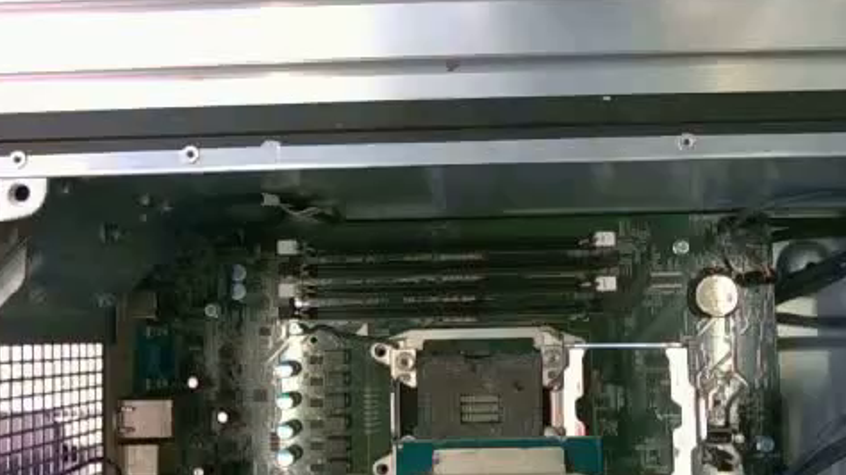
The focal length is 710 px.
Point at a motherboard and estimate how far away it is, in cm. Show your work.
Position in the image: (315, 343)
Opposite edges: (120, 413), (779, 413)
Size in pixels = 779 − 120 = 659 px
Actual size ≈ 30.1 cm
Distance from the camera = focal length × actual size ÷ size in pixels = 710 × 30.1 ÷ 659 = 32.4 cm
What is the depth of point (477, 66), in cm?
37.9
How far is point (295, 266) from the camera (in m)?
0.331
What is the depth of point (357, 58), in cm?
38.0
